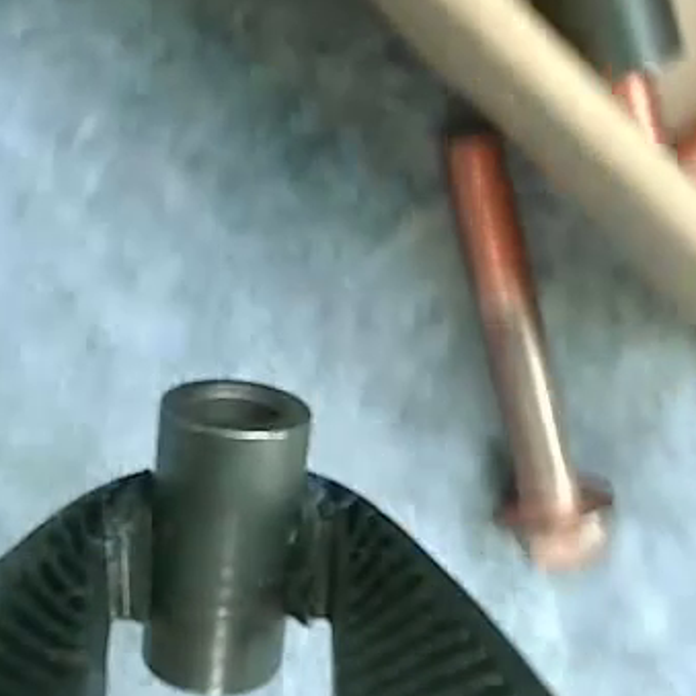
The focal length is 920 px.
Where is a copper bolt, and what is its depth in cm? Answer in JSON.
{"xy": [553, 510], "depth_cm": 15.2}
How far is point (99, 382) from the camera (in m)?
0.158
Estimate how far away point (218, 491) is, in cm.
10.6
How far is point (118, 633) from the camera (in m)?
0.173
